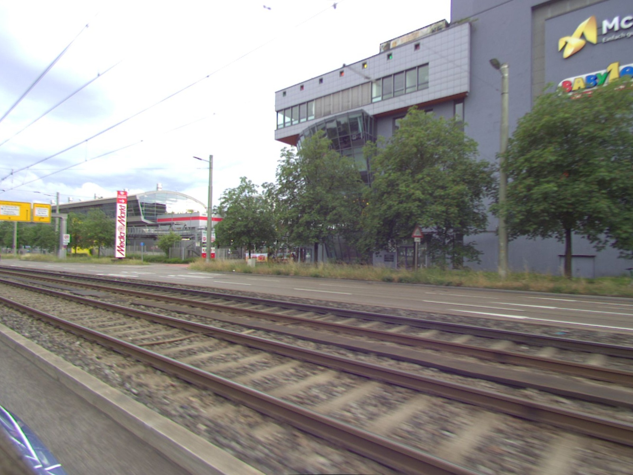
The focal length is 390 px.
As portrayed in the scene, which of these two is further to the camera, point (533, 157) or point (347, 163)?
point (347, 163)

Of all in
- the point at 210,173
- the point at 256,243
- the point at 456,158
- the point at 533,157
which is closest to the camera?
the point at 533,157

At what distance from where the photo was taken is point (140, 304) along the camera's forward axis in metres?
10.9

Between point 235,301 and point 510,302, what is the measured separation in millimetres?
8876

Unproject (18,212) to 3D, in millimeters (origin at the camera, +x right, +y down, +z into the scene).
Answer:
(-43057, -3460, 59025)

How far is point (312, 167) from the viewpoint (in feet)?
102

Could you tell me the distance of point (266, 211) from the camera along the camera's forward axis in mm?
33725

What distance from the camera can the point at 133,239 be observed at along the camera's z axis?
2954 inches

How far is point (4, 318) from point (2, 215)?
204 feet

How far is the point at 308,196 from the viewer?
27885mm

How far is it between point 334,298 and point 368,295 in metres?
2.33

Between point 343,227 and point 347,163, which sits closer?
point 343,227

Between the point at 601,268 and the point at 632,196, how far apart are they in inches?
489

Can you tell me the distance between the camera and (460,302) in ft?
41.8

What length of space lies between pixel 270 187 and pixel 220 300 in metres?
19.9

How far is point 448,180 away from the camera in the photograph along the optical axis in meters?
21.7

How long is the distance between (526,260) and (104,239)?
56.3m

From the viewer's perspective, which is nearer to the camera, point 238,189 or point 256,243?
point 256,243

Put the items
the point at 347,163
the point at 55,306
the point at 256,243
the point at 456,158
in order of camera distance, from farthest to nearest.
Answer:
the point at 256,243 > the point at 347,163 > the point at 456,158 > the point at 55,306

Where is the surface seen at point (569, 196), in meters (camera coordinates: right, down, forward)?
(10.69, -1.68, 16.18)

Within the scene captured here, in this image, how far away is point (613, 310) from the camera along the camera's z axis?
423 inches

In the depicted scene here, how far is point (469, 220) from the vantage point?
2107cm

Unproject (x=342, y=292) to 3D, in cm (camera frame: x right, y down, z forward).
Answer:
(107, 219, 1622)
